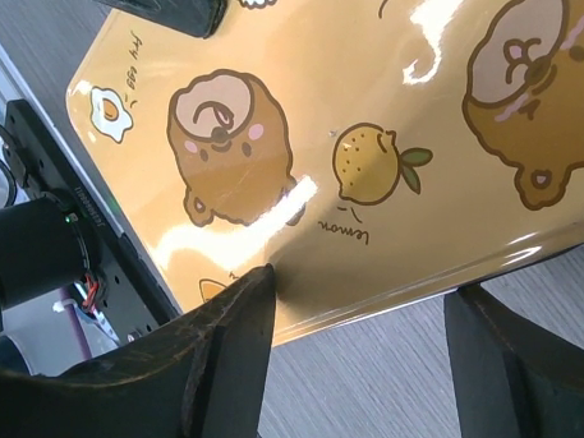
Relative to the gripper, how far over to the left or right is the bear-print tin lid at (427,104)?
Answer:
right: 0.015 m
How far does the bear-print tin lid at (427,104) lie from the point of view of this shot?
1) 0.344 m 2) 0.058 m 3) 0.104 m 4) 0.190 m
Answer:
3
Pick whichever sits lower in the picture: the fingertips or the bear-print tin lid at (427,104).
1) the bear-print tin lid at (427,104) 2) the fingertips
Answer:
2
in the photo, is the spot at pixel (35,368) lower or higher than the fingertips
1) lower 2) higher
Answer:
1
